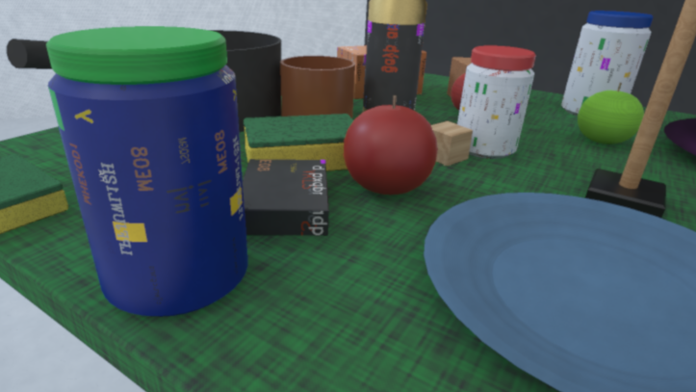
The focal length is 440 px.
Query: depth of the bottle at pixel (395, 36)
Roughly is fine. Reply in plain English.
Result: Roughly 21 inches.
Query: Could you estimate how far the sponge at pixel (2, 194) is from the camera? Roughly is fine. Reply in plain English.
Result: Somewhere near 12 inches.
Query: which one is more distant the box at pixel (286, 197) or the mug at pixel (317, 86)
Reply in plain English.
Result: The mug is the more distant one.
Query: I'd like to know the distance between the mug at pixel (317, 86) and the sponge at pixel (2, 194). Roughly is fine. Reply in plain English.
Result: Best guess: 12 inches.
Query: For this image, is the point at (14, 172) less than 6 inches away from the camera?
Result: No
Query: Which one is more distant from the lens: the point at (613, 195) or the point at (445, 244)? Reply in plain English.
Result: That's the point at (613, 195).
